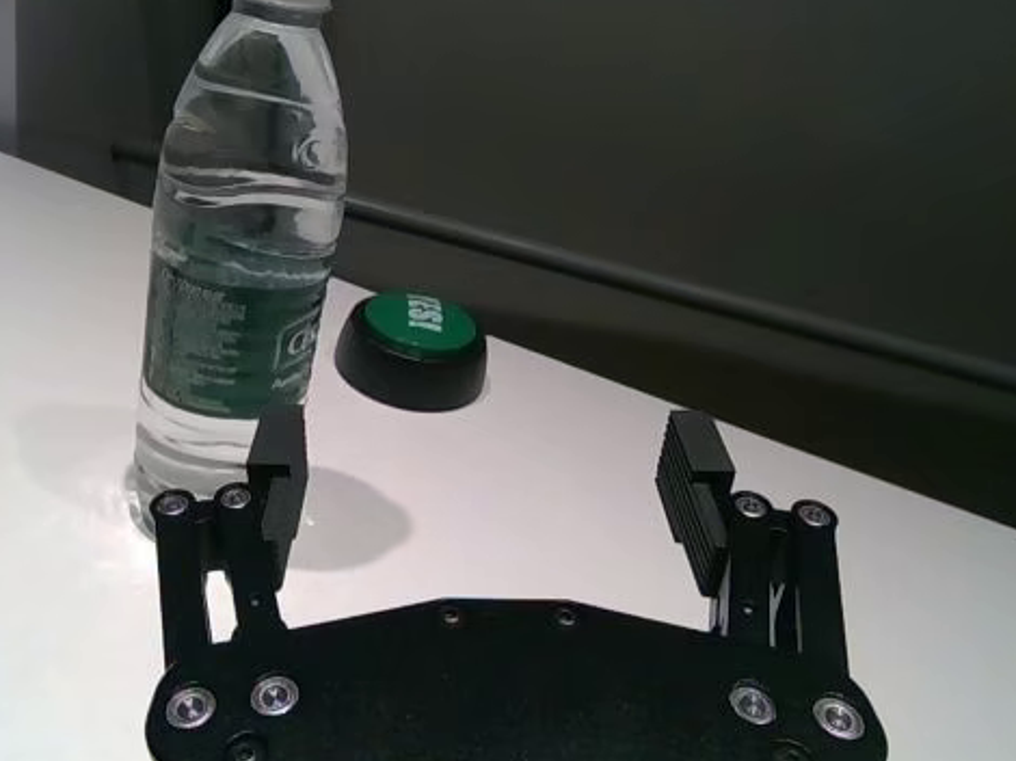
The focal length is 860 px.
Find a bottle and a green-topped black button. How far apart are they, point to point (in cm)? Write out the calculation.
Bottle: at (254, 156), depth ≈ 26.3 cm
Green-topped black button: at (411, 349), depth ≈ 44.9 cm
Gap in the image plane ≈ 7.9 cm
Depth gap = 44.9 - 26.3 = 18.6 cm
Total distance = √(gap in the image plane² + depth gap²) = √(7.9² + 18.6²) = 20.2 cm
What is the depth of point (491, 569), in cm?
36.3
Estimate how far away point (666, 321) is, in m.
1.024
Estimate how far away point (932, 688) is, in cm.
35.4
